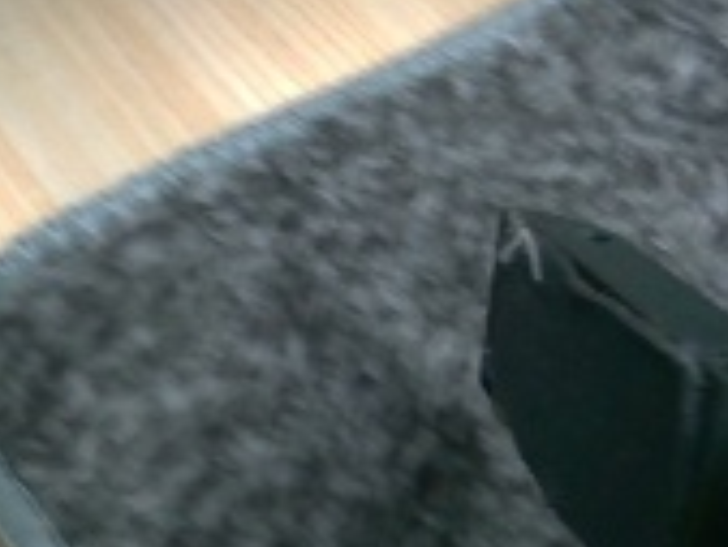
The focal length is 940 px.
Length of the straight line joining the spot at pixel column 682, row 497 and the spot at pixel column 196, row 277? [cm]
6.8 centimeters.
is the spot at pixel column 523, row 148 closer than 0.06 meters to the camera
No.
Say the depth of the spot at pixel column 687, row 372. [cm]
7.4 centimeters.
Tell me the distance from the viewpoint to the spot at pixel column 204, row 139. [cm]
13.4 centimeters.
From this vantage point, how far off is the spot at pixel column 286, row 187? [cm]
13.4 centimeters.
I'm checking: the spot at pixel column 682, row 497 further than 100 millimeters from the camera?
No.
